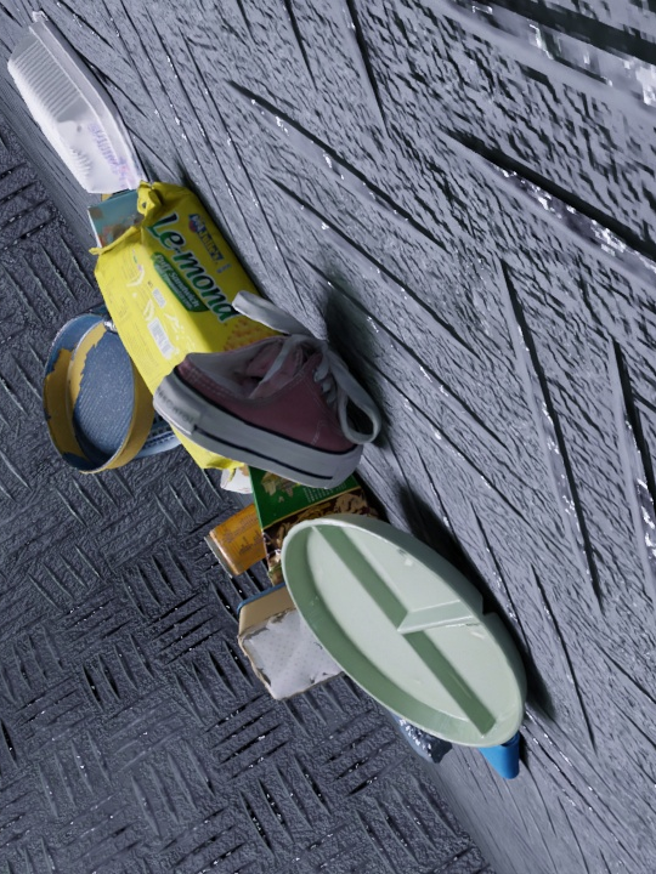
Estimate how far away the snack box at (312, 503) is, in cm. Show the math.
Edge pixels: (257, 516), (379, 516)
Physical size parallel to the image plane: about 11.4 cm
Size in the image = 379 - 257 = 122 px
Focal length: about 1110 px
Distance = focal length * physical size / size in the image = 1110 * 11.4 / 122 = 103.7 cm
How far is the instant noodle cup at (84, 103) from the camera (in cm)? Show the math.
Edge pixels: (28, 25), (137, 189)
Physical size parallel to the image plane: about 19.2 cm
Size in the image = sqrt((137 - 28)^2 + (189 - 25)^2) = 197 px
Distance = focal length * physical size / size in the image = 1110 * 19.2 / 197 = 108.2 cm
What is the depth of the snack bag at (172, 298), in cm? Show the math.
Edge pixels: (142, 181), (218, 352)
Physical size parallel to the image plane: about 15.9 cm
Size in the image = sqrt((218 - 142)^2 + (352 - 181)^2) = 187 px
Distance = focal length * physical size / size in the image = 1110 * 15.9 / 187 = 94.4 cm
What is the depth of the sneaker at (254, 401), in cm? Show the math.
Edge pixels: (188, 353), (344, 481)
Physical size parallel to the image plane: about 13.6 cm
Size in the image = sqrt((344 - 188)^2 + (481 - 353)^2) = 202 px
Distance = focal length * physical size / size in the image = 1110 * 13.6 / 202 = 74.7 cm
